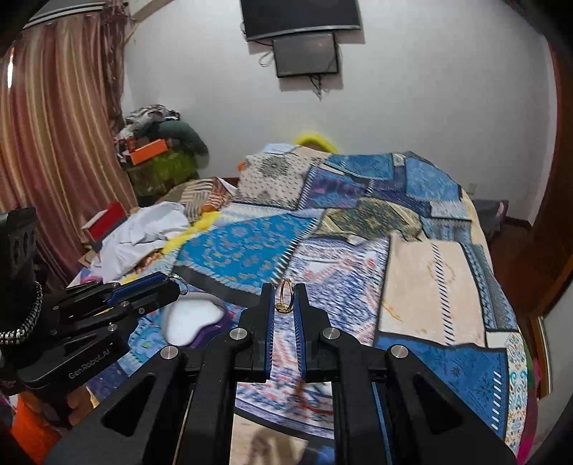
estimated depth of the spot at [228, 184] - 107.8 centimeters.
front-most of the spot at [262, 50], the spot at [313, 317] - The spot at [313, 317].
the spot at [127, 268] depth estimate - 64.8 centimeters.
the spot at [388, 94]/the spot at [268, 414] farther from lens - The spot at [388, 94].
